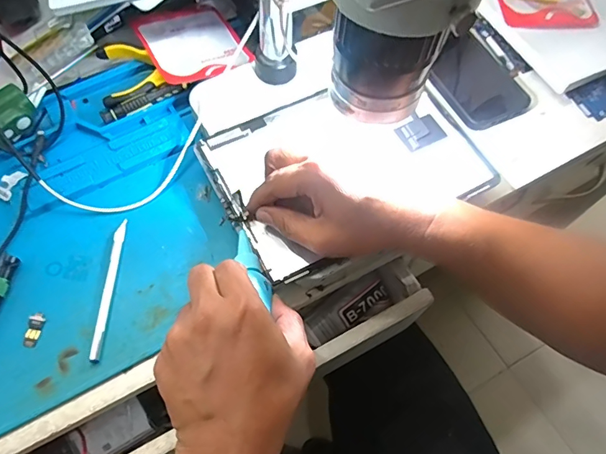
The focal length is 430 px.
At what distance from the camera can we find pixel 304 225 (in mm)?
341

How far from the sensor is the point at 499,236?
13.31 inches

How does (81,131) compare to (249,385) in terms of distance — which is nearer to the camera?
(249,385)

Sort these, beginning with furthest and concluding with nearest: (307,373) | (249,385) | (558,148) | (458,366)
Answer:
(458,366) → (558,148) → (307,373) → (249,385)

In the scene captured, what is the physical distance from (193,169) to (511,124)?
362 mm

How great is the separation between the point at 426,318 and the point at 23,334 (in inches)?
37.04

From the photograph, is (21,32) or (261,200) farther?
(21,32)

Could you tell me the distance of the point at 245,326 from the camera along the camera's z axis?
25.3 centimetres

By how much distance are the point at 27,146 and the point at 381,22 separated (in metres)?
0.393

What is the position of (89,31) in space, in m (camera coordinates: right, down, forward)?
(-0.229, -0.203, 0.478)

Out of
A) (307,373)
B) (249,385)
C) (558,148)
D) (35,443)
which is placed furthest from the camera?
(558,148)

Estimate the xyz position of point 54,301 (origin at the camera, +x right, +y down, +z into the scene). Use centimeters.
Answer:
(-22.7, 6.9, 37.5)

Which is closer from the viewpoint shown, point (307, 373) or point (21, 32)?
point (307, 373)

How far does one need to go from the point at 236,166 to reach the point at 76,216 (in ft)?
0.539

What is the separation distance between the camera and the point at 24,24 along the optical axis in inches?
19.14

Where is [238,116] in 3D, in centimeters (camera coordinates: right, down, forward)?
(-6.7, -10.7, 44.9)

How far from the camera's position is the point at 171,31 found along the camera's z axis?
1.720 ft

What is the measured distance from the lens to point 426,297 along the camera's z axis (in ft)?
1.353

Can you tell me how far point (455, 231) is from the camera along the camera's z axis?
32.8 centimetres

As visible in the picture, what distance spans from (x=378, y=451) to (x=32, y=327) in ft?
1.251

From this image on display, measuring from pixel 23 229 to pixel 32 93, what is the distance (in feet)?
0.545

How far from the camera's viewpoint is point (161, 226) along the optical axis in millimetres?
419

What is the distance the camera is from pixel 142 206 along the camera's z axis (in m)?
0.427
